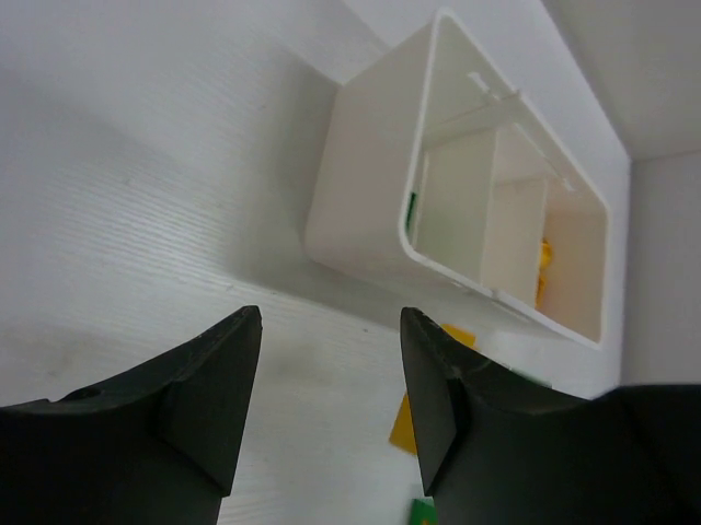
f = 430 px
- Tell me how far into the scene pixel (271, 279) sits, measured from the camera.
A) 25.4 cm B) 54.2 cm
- A
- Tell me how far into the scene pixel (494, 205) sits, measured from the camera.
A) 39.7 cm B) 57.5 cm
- A
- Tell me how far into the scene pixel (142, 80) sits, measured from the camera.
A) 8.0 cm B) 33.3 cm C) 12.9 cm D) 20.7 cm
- D
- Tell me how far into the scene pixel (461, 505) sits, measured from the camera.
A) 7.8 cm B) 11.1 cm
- A
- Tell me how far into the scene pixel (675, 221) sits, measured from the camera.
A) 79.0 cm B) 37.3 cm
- A
